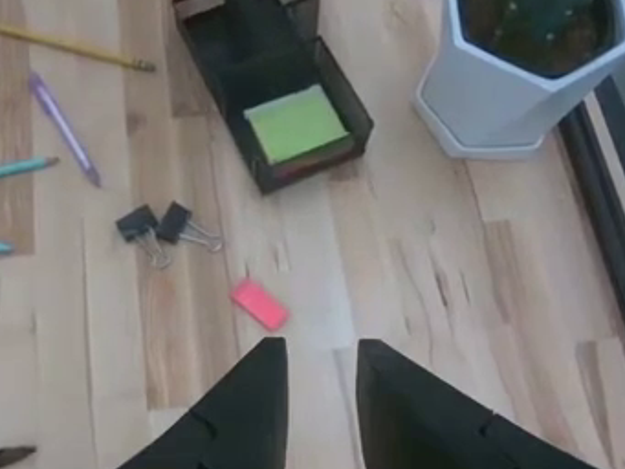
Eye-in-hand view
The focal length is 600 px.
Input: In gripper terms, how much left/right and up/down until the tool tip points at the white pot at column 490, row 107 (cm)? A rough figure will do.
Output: right by 16 centimetres and up by 0 centimetres
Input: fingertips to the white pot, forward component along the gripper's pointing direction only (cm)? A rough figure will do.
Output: ~38 centimetres
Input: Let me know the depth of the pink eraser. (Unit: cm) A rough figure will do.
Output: ~50 centimetres
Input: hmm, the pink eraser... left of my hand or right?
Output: left
